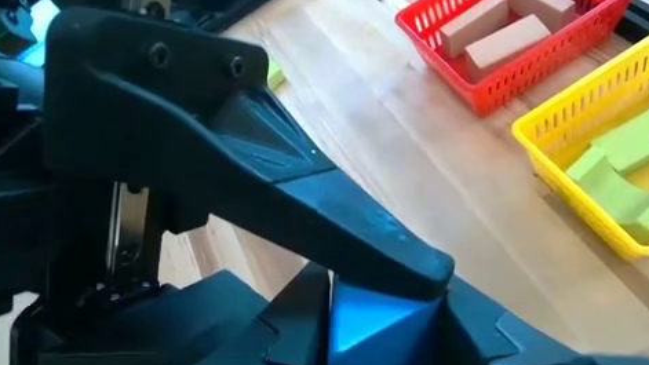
Where along the depth axis is the spot at pixel (251,116), counting from the camera?
=> 11.3 centimeters
how far apart the spot at pixel (324,57) and the spot at pixel (481,132)
=> 18.7 centimeters
Estimate the camera's range to the spot at pixel (160,62).
=> 10.1 centimeters
